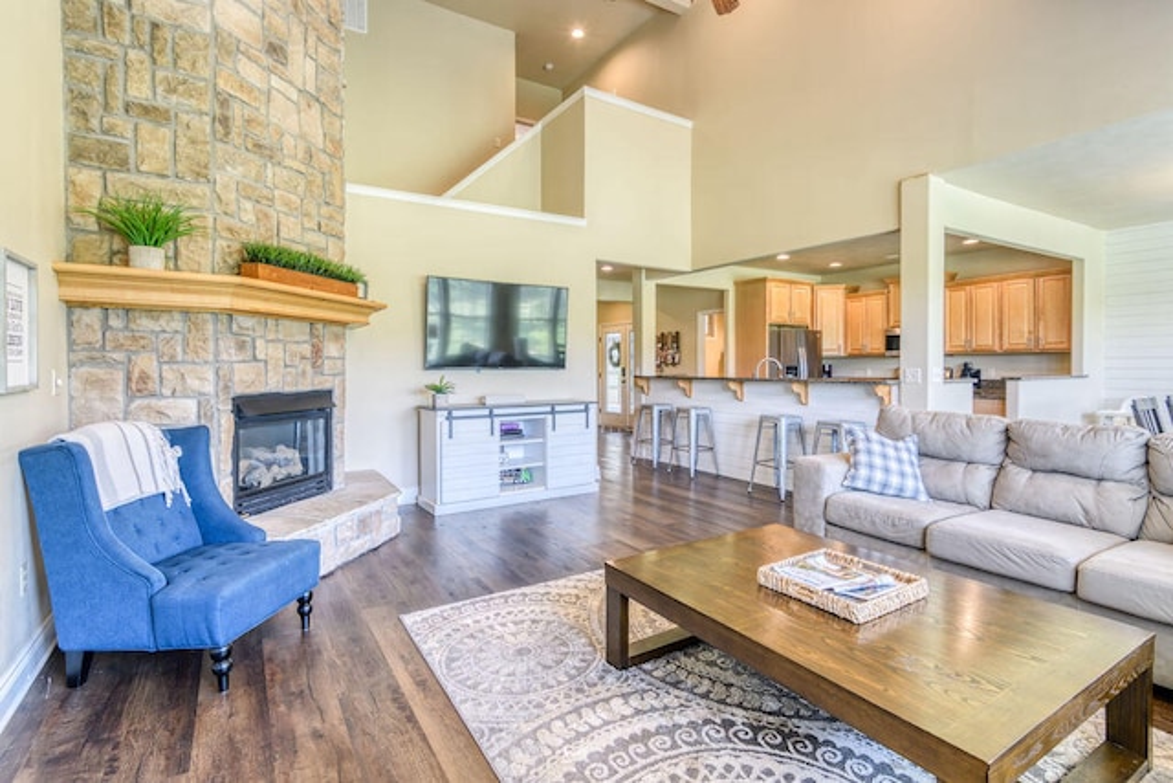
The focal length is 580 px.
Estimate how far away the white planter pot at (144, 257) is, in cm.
285.5
